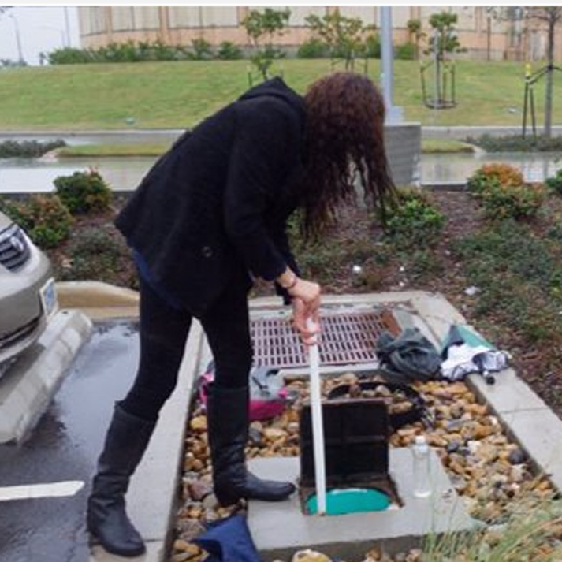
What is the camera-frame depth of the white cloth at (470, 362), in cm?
434.0
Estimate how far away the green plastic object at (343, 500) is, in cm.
306.1
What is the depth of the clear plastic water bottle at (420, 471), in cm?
301.2
